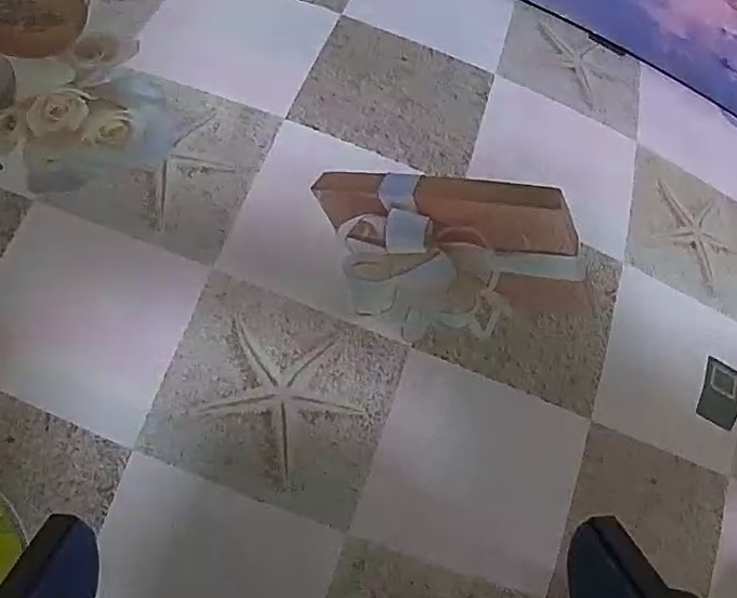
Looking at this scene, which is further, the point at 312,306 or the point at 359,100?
the point at 359,100

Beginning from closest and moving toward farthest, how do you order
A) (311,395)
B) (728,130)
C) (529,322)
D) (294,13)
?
1. (311,395)
2. (529,322)
3. (294,13)
4. (728,130)

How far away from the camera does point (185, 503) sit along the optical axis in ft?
0.58

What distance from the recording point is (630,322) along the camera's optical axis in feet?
0.76

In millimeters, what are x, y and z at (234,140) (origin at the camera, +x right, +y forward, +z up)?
(-46, 223, 56)

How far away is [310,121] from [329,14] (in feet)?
0.19

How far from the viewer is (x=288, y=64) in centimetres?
24.0

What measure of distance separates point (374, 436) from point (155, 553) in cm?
7.4

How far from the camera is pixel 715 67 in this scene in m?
0.28

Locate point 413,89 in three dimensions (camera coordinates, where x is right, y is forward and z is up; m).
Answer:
(0.018, 0.248, 0.081)

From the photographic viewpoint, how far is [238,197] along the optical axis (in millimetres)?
216

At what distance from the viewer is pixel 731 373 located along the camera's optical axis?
9.19 inches

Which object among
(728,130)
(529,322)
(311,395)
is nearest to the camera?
(311,395)

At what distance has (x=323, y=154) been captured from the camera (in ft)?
0.75

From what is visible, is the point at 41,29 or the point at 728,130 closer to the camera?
the point at 41,29

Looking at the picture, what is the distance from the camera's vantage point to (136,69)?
22.7cm

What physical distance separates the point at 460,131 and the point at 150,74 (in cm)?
11.7

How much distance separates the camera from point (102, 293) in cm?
19.4

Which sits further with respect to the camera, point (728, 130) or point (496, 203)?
point (728, 130)

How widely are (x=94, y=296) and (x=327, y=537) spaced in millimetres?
102

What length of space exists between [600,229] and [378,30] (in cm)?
11.8

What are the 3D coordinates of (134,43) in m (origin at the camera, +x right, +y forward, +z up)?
(-0.088, 0.231, 0.099)

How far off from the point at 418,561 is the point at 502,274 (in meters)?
0.10
